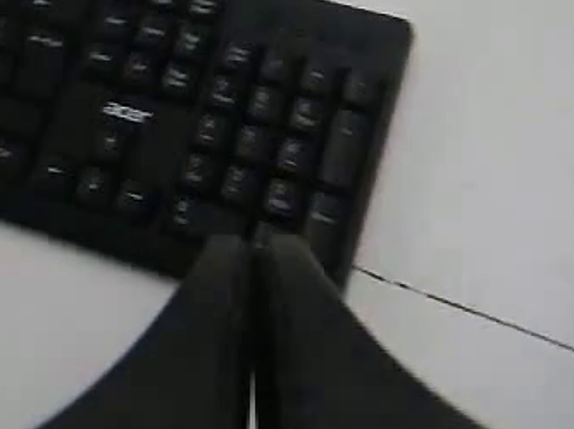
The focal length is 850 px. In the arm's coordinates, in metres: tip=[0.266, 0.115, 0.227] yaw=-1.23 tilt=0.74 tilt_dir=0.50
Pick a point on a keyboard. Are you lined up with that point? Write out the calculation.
Keyboard: at (128, 107)
Where the gripper would land if lowered vertically: (317, 400)
Gap right in the picture ~ -0.083 m
Gap up in the picture ~ 0.126 m
Picture right, in the arm's axes = (cos(yaw), sin(yaw)) = (cos(-1.23), sin(-1.23)) = (0.334, -0.942)
Picture up, in the arm's axes = (-sin(yaw), cos(yaw)) = (0.942, 0.334)
Move = gap right * picture right + gap up * picture up = -0.083 * (0.334, -0.942) + 0.126 * (0.942, 0.334) = (0.091, 0.120) m
Target = tip + move = (0.266, 0.115) + (0.091, 0.120) = (0.357, 0.235) m
Distance to move = sqrt(0.091**2 + 0.120**2) = 0.151 m
Lined up (within 0.02 m)? 0.151 >= 0.02, so no
